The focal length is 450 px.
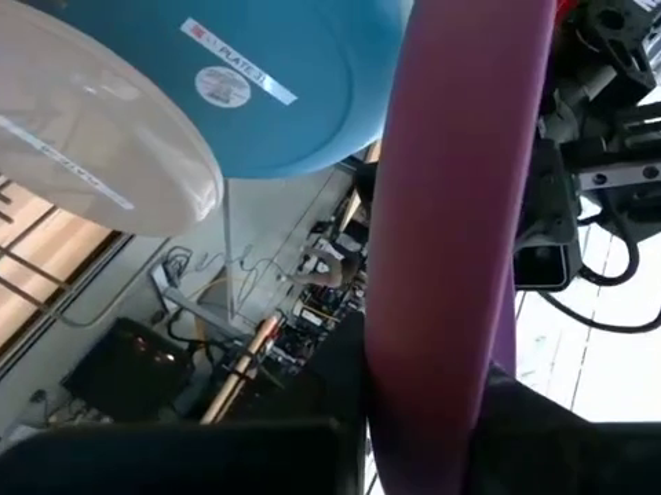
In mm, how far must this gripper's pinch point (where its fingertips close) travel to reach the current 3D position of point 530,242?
147

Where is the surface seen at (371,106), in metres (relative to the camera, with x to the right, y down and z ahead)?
(0.028, -0.097, 0.304)

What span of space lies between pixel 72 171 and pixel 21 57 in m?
0.080

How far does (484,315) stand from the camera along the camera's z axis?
0.211ft

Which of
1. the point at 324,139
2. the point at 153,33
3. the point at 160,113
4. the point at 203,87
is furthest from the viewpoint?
the point at 324,139

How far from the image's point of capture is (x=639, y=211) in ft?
0.711

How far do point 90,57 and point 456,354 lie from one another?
0.224 metres

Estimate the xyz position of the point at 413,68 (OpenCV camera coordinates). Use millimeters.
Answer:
(13, -28, 68)

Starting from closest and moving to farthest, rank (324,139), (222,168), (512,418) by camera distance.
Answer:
(512,418) → (324,139) → (222,168)

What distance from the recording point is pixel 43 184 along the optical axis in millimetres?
298

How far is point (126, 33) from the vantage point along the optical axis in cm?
26.0

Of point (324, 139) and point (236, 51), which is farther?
point (324, 139)

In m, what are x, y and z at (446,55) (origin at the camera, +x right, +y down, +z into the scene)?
(0.017, -0.028, 0.064)

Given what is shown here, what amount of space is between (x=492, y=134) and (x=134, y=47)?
270 mm

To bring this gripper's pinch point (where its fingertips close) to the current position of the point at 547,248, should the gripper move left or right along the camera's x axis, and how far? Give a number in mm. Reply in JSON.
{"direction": "right", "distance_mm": 121}

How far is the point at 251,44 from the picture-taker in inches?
10.53

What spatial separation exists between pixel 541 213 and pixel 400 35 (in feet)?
0.446

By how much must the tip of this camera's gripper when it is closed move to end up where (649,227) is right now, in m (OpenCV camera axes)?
(0.146, -0.029, 0.107)

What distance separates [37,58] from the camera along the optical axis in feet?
0.693

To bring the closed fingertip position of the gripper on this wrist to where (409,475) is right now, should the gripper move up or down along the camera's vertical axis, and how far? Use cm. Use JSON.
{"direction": "down", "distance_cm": 1.9}

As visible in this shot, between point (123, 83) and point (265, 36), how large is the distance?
0.088 m

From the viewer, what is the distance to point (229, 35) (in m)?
0.261

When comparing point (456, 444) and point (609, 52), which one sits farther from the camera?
point (609, 52)

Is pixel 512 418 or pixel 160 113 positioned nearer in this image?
pixel 512 418

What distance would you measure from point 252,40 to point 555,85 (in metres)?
0.190

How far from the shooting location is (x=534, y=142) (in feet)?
0.653

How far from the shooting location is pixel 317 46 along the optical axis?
10.48 inches
